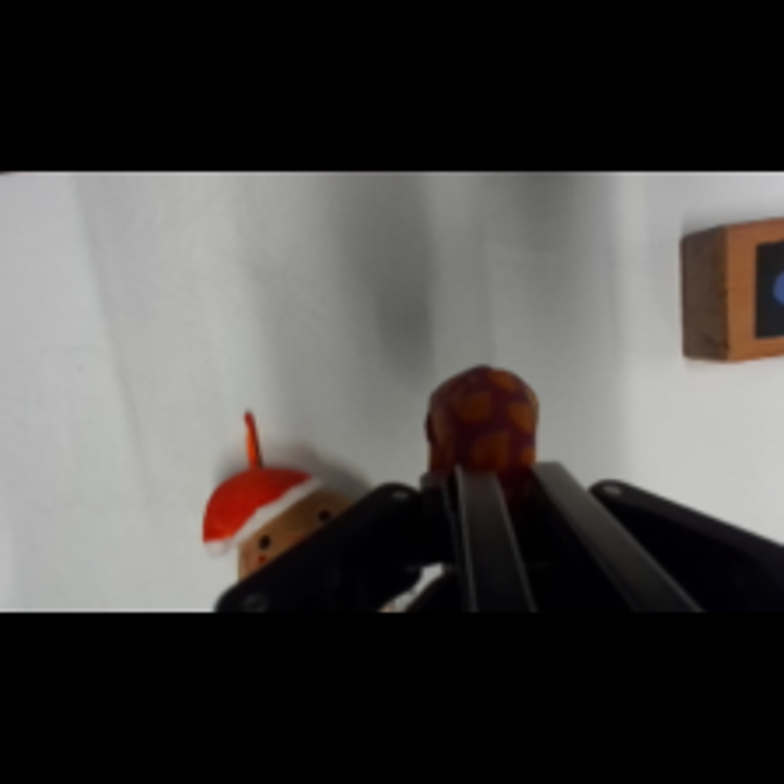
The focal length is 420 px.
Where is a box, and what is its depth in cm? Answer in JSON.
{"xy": [733, 288], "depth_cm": 27.1}
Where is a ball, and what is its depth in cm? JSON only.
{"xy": [481, 421], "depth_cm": 12.6}
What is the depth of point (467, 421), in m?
0.127
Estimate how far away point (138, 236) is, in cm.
28.5
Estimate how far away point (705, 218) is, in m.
0.302
